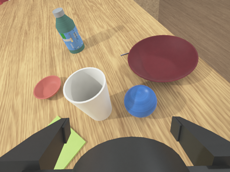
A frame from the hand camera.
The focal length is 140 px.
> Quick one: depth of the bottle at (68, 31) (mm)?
Roughly 408 mm.
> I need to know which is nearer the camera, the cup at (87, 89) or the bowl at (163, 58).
I'd say the cup.
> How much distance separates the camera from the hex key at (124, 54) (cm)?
Looks like 41.9 cm.
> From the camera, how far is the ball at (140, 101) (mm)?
Estimated at 251 mm.
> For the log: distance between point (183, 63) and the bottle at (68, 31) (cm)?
33.3 cm or so.
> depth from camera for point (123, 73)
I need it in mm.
Point (123, 73) sits about 380 mm away.
